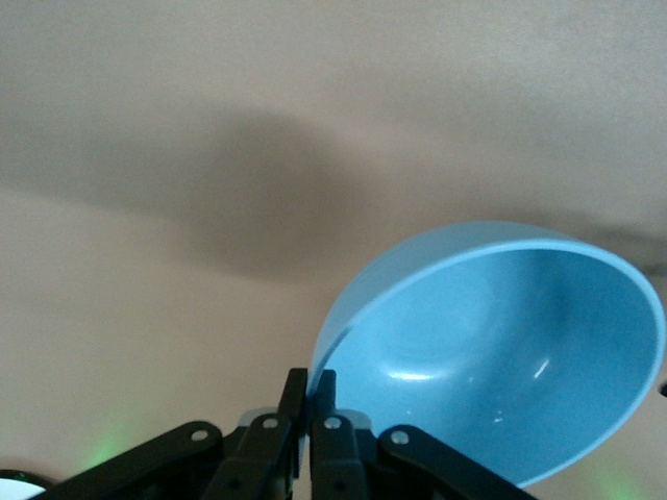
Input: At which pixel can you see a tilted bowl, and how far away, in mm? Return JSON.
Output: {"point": [500, 344], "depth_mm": 191}
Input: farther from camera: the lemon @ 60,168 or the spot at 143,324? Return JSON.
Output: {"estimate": null}
